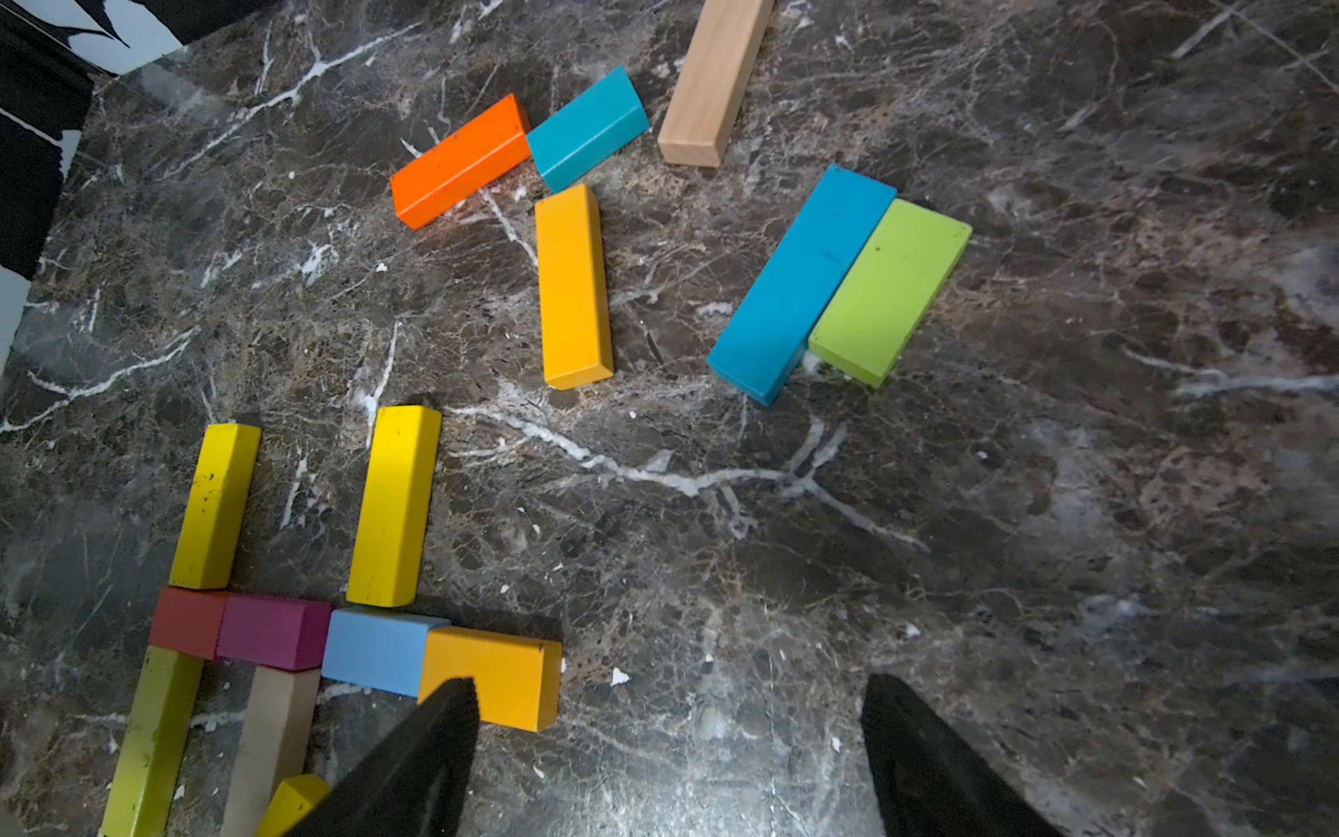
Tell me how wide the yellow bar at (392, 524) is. About 3.3 cm.
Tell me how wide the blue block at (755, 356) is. About 2.9 cm.
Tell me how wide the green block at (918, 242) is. About 3.0 cm.
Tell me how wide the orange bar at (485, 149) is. About 3.4 cm.
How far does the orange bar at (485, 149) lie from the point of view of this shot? Looks like 26.0 cm.
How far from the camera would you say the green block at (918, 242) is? Looks like 17.4 cm.
